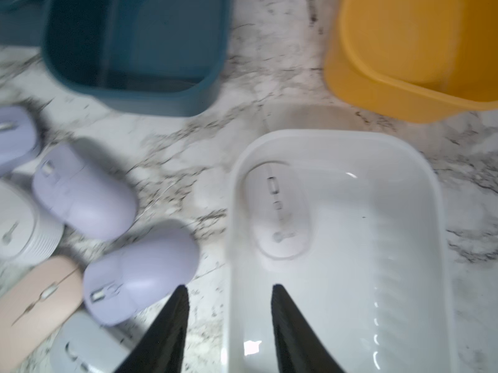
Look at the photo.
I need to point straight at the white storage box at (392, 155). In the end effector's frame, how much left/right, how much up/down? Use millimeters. right by 134 millimeters / up by 28 millimeters
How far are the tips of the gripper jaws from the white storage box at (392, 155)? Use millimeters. 173 millimeters
